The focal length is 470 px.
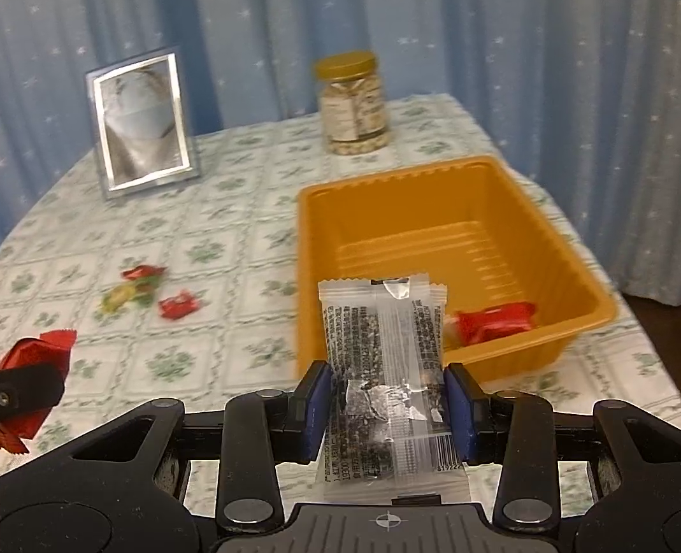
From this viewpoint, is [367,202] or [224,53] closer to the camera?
[367,202]

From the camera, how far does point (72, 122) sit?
914 mm

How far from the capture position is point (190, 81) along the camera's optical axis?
2.875 ft

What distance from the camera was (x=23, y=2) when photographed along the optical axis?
0.73 metres

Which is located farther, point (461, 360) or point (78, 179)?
point (78, 179)

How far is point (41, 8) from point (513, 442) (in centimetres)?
112.0

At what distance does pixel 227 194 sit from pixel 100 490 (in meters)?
0.63

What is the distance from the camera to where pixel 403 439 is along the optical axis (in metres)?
0.12

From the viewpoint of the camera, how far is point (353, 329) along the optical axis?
0.15 meters

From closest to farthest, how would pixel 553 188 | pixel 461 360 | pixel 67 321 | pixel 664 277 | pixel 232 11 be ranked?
1. pixel 461 360
2. pixel 67 321
3. pixel 232 11
4. pixel 553 188
5. pixel 664 277

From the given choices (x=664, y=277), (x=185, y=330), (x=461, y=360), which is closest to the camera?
(x=461, y=360)

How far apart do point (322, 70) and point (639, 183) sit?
98.0 cm

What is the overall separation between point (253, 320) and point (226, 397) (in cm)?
9.0

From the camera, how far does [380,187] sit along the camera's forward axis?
487 mm

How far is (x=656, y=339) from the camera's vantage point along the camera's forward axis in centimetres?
119.7

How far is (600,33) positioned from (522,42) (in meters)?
0.18

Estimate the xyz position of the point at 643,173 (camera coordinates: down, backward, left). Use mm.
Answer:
(-280, -1098, -824)

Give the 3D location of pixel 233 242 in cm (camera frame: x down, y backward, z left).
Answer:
(-3.9, -55.3, 12.6)

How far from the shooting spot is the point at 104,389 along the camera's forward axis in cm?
39.6

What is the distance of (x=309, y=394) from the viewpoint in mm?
108

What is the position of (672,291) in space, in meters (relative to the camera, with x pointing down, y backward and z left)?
(0.056, -1.230, -1.029)

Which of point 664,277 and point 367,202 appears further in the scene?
point 664,277

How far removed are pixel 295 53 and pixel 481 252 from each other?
610 millimetres
